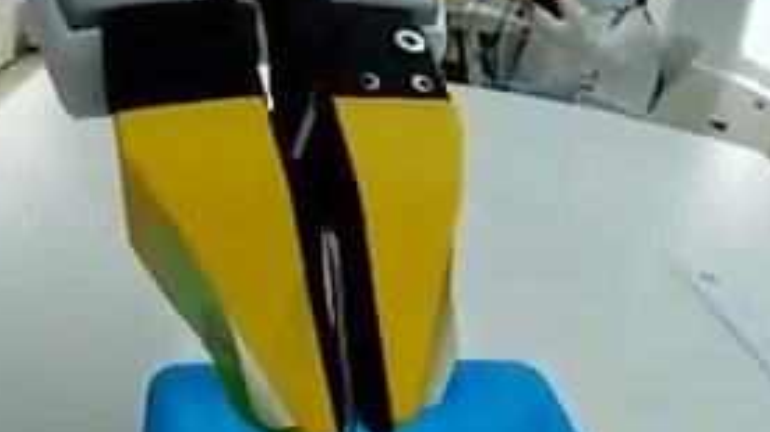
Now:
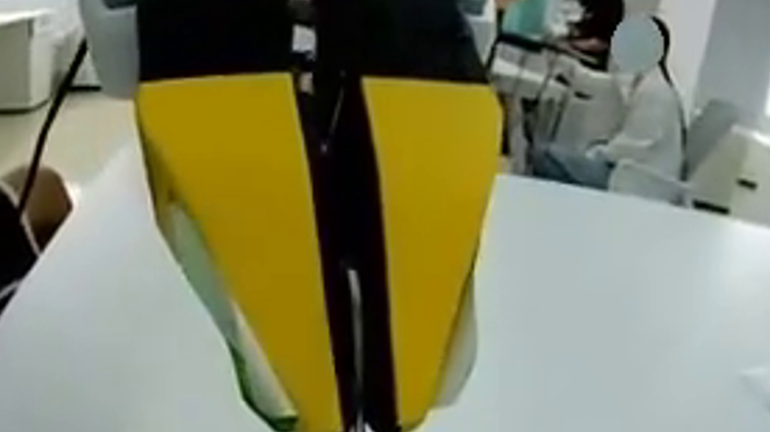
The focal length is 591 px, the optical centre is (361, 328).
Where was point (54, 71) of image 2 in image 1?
[16, 32]
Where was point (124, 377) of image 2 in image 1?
out of view
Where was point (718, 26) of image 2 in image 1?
out of view
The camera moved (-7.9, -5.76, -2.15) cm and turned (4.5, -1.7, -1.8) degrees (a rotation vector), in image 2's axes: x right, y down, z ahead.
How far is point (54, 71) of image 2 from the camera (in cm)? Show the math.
Match in image 1: (16, 32)
Lens distortion: too large to triangulate
Estimated depth: about 370.6 cm
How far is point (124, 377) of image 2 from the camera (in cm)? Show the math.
Match in image 1: out of view, so can't triangulate
Estimated depth: about 32.0 cm
